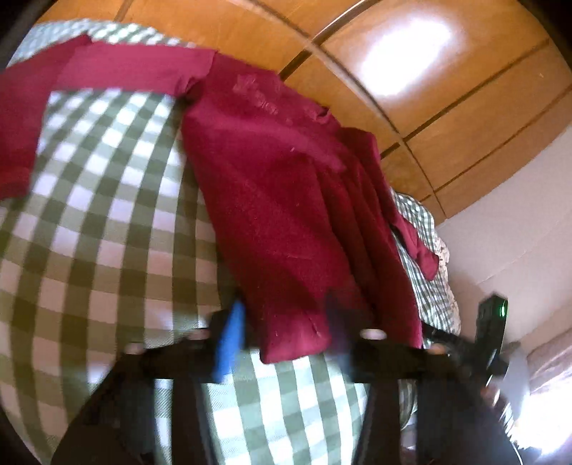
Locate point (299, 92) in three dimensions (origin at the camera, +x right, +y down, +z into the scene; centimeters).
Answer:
(2.8, -30.6, 38.1)

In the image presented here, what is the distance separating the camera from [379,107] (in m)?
0.434

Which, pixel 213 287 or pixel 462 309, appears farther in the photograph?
pixel 462 309

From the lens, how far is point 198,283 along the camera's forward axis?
0.343 feet

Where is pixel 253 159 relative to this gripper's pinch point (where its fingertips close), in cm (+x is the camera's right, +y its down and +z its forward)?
(-2.8, -10.4, 4.9)

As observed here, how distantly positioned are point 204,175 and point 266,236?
0.058 metres

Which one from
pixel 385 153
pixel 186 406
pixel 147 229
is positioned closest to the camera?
pixel 186 406

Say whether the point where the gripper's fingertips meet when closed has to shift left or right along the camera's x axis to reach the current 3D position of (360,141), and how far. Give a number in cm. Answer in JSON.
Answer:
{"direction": "right", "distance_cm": 14.0}

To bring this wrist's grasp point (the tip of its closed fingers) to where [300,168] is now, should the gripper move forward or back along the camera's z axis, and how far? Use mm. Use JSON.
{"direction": "forward", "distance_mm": 80}

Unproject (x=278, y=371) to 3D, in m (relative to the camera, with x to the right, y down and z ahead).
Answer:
(-0.004, 0.073, 0.108)

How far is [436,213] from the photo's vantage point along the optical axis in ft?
3.007

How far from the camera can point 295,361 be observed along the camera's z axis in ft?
0.387

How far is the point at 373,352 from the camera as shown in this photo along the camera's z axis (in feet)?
0.214

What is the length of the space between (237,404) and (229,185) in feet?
0.414

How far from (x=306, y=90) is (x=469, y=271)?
1144 millimetres

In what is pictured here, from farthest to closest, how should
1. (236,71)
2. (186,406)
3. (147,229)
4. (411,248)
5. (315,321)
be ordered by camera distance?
(411,248)
(236,71)
(315,321)
(147,229)
(186,406)

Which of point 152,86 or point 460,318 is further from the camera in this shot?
point 460,318

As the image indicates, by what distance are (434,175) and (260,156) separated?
2.565 feet

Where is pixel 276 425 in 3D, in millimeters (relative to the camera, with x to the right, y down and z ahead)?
(-5, 100, 88)

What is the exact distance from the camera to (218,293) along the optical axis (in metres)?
0.110

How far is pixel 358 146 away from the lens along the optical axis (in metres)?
0.371

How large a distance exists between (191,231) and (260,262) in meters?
0.042

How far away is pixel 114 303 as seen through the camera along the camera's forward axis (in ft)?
0.231

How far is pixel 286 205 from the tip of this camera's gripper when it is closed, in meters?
0.078

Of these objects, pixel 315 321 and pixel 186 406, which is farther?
pixel 315 321

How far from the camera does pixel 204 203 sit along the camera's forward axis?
0.131 meters

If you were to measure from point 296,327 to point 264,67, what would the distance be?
16.99 inches
